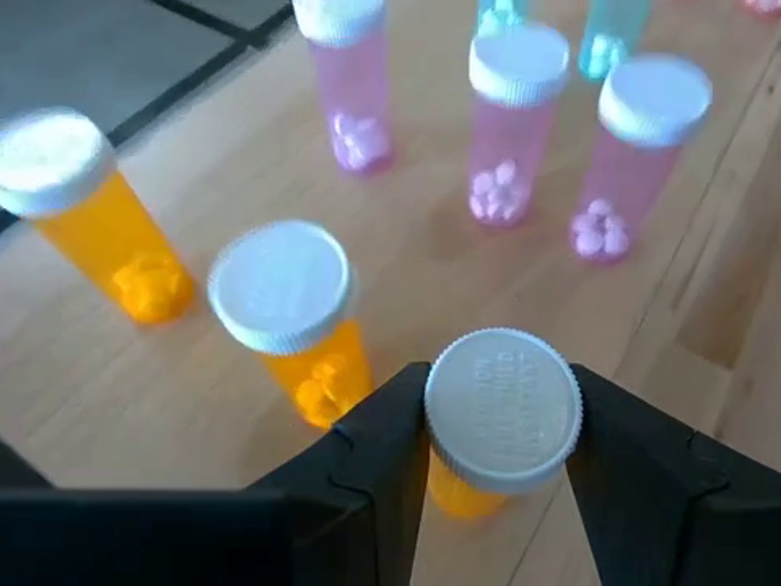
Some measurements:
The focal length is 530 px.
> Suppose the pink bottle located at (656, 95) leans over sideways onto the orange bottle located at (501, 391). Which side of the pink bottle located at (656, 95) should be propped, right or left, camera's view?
Left
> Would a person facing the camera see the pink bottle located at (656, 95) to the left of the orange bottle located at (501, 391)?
Yes
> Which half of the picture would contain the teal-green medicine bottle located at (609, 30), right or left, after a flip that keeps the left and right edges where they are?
Right
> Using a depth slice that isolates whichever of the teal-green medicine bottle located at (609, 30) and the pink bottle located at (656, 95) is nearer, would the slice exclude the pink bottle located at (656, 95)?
No
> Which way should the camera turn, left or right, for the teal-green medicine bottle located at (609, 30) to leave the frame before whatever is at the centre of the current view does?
Left
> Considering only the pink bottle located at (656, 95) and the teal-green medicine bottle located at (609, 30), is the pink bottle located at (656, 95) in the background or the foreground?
The foreground
